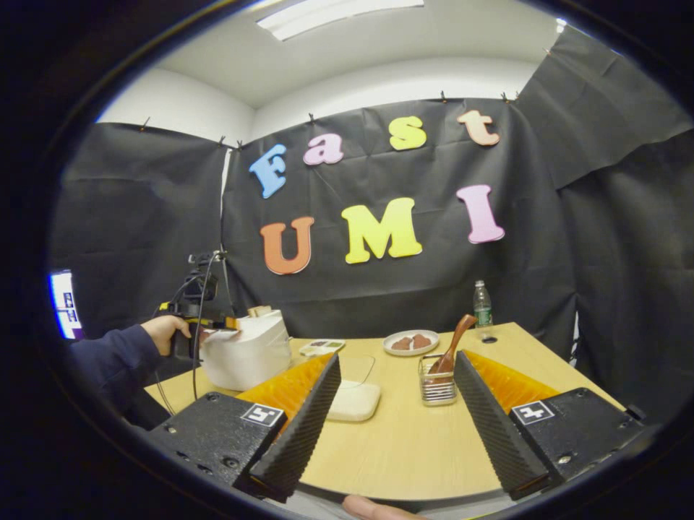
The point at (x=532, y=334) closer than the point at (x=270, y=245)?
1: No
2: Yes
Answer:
2
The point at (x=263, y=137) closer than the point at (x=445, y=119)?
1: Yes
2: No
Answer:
2
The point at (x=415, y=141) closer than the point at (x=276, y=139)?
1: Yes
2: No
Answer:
1
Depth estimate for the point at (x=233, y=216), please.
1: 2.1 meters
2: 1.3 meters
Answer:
2
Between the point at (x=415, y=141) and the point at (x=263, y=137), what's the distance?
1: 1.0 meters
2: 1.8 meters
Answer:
1
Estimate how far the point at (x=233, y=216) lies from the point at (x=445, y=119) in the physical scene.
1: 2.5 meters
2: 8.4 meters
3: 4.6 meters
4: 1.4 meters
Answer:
4
